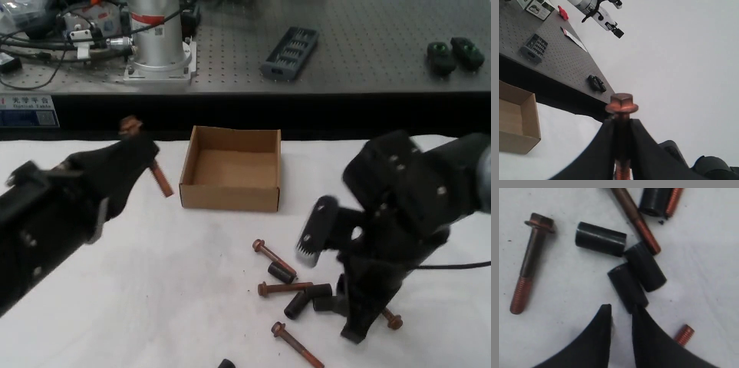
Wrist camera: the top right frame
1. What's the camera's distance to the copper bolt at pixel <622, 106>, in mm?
Seen from the camera, the copper bolt at pixel <622, 106> lies at a depth of 105mm.
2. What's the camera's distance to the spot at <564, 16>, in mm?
Seen from the camera, the spot at <564, 16> lies at a depth of 1663mm.
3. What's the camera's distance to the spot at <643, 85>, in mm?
Seen from the camera, the spot at <643, 85> lies at a depth of 1003mm.
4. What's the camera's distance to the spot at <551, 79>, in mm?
Seen from the camera, the spot at <551, 79> lies at a depth of 607mm.
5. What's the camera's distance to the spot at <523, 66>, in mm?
Seen from the camera, the spot at <523, 66> lies at a depth of 530mm.
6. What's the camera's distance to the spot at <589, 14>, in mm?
Seen from the camera, the spot at <589, 14> lies at a depth of 693mm.
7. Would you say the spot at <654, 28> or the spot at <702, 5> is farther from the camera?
For the spot at <654, 28> versus the spot at <702, 5>, the deeper object is the spot at <654, 28>.
